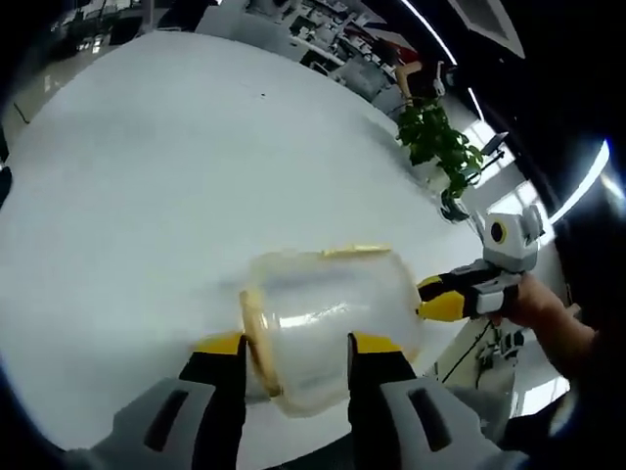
Q: How far does pixel <252, 270> lie from the point of view of this shot?
1: 36.2 cm
2: 18.8 cm
A: 2: 18.8 cm
Q: How far does the white table at <176, 166> lie from the point of view of this shot?
1: 2.2 cm
2: 19.0 cm
3: 9.2 cm
4: 4.5 cm
A: 2: 19.0 cm
Q: How far does pixel <253, 74> lie from the point of view of this shot?
1: 73.0 cm
2: 10.8 cm
3: 20.4 cm
4: 38.6 cm
A: 4: 38.6 cm
Q: How far does pixel <255, 263> lie from the point of view of this shot?
1: 34.8 cm
2: 63.1 cm
3: 19.3 cm
A: 3: 19.3 cm
Q: How far does pixel <405, 240> lie from the point of view of this shot?
1: 19.7 cm
2: 35.8 cm
A: 2: 35.8 cm
Q: How far does pixel <411, 180> lie from the point of view of this shot?
1: 27.3 cm
2: 106.1 cm
3: 53.9 cm
A: 3: 53.9 cm
Q: How far is pixel <368, 120> from me, looking through this camera?
1: 214.4 cm
2: 32.8 cm
3: 114.6 cm
4: 61.3 cm
A: 4: 61.3 cm
Q: Check whether the distance from the camera to pixel <228, 341> is below 4.4 cm.
1: No
2: Yes
A: 1: No
